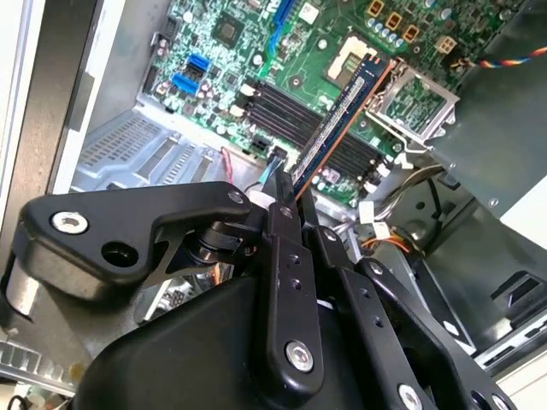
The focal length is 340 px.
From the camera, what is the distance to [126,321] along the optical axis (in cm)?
6.9

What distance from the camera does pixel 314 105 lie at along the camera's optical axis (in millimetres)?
315

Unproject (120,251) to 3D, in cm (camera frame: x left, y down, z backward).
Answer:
(3.2, 1.0, -7.0)

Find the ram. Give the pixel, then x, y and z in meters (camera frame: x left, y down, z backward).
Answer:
(335, 120), at (-0.025, -0.033, -0.134)

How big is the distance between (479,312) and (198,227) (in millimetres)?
312

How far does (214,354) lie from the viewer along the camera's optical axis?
0.063 m

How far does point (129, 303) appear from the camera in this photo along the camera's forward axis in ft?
0.227

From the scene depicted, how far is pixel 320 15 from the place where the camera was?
279 mm

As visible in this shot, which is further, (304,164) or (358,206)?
(358,206)

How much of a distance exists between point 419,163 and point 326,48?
14.7 centimetres

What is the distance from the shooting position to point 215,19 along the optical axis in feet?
0.924

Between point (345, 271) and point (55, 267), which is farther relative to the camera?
point (345, 271)

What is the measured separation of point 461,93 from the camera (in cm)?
30.0

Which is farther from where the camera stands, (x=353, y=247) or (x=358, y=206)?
(x=358, y=206)

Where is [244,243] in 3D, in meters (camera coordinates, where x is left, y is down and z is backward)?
(0.009, 0.012, -0.109)

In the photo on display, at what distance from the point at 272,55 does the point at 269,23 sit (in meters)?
0.025

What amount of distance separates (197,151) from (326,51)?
0.483 feet

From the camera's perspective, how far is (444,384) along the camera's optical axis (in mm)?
81
